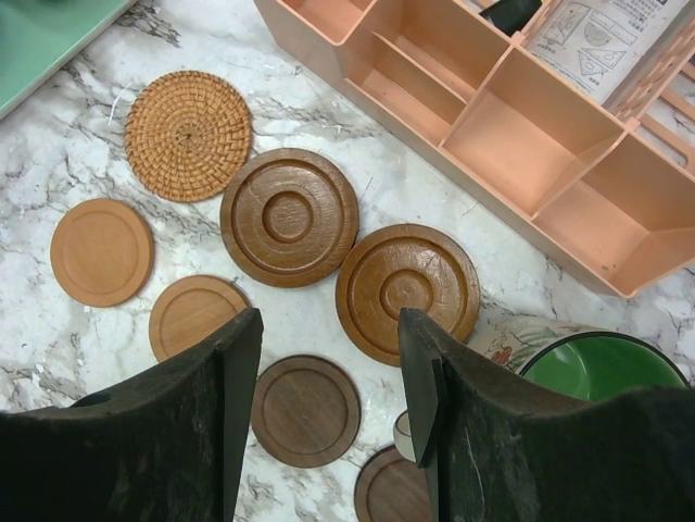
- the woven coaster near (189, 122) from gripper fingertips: 0.266 meters.
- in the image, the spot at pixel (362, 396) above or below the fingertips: Below.
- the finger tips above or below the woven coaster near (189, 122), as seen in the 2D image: Below.
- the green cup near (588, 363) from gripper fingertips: 0.243 meters.
